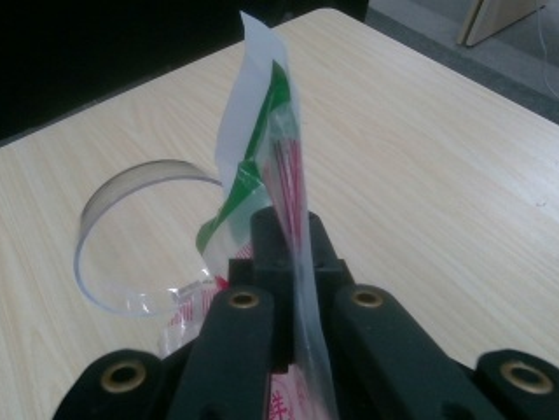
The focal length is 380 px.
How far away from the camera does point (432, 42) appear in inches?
60.82

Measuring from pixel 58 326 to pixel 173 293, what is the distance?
9.4 centimetres

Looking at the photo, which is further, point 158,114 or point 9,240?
point 158,114

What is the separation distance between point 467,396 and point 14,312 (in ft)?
1.140

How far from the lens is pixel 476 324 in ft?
0.971

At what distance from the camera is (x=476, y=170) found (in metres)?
0.385

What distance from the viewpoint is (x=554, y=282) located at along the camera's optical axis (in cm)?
31.7

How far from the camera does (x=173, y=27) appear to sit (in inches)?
41.68

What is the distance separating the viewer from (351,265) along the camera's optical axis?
0.323 meters

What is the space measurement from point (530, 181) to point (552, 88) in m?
1.269

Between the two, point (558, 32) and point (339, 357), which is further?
point (558, 32)

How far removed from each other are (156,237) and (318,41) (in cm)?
35.2

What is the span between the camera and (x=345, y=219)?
349mm

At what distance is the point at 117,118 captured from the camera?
43.0cm

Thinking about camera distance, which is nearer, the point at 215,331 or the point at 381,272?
the point at 215,331

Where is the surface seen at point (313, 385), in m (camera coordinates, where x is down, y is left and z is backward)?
(0.034, -0.007, -0.075)

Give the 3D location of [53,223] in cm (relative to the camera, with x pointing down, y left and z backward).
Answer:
(1.3, 21.6, -34.4)

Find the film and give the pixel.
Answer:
(269, 140)

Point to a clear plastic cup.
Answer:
(130, 237)
